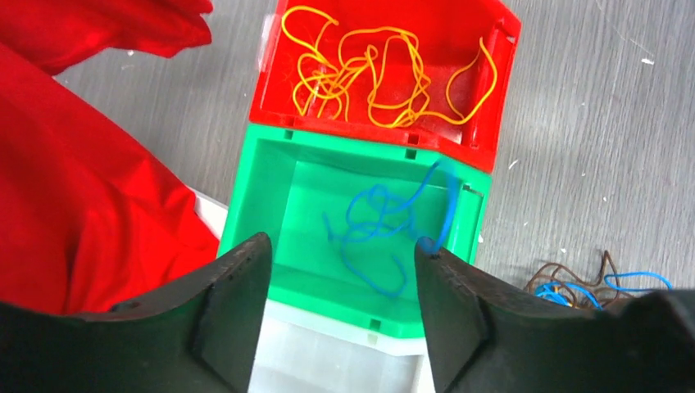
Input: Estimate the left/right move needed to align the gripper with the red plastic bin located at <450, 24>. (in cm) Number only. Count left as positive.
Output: -8.1
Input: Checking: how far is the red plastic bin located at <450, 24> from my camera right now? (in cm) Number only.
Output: 26.8
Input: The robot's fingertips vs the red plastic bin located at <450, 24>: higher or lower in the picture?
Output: lower
